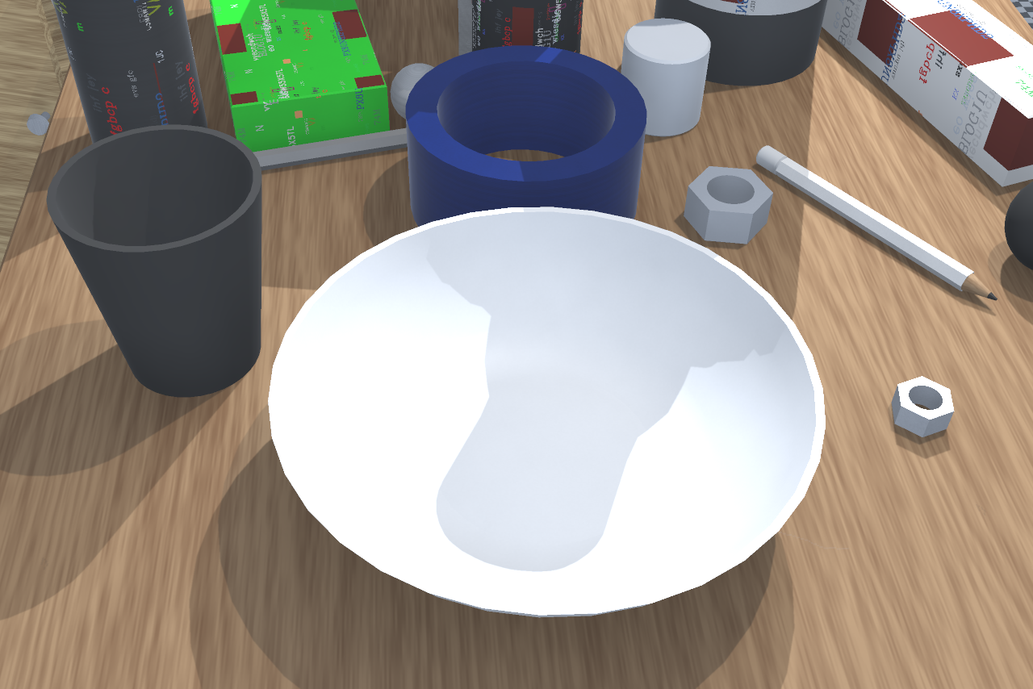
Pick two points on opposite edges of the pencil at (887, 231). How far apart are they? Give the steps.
True span: about 12.8 cm
Edge pixels: (758, 151), (996, 299)
Span in pixels = sqrt((996 - 758)^2 + (299 - 151)^2) = 280 px
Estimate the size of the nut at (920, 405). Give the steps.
True span: about 2.2 cm
Edge pixels: (894, 394), (950, 419)
Span in pixels = sqrt((950 - 894)^2 + (419 - 394)^2) = 61 px
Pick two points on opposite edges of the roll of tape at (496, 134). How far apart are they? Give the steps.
True span: about 9.9 cm
Edge pixels: (407, 138), (645, 130)
Span in pixels = sqrt((645 - 407)^2 + (138 - 130)^2) = 238 px
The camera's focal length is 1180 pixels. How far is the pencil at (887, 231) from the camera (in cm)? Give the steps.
Distance from the camera = focal length * true span / span in pixels = 1180 * 12.8 / 280 = 53.9 cm
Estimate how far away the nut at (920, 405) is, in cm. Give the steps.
Distance from the camera = focal length * true span / span in pixels = 1180 * 2.2 / 61 = 42.6 cm
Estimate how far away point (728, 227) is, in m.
0.512
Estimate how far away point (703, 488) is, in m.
0.408
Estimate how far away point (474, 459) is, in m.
0.423
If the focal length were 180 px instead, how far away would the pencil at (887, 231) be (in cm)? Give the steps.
Distance from the camera = focal length * true span / span in pixels = 180 * 12.8 / 280 = 8.2 cm
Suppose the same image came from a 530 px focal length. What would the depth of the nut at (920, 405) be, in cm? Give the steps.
Distance from the camera = focal length * true span / span in pixels = 530 * 2.2 / 61 = 19.1 cm
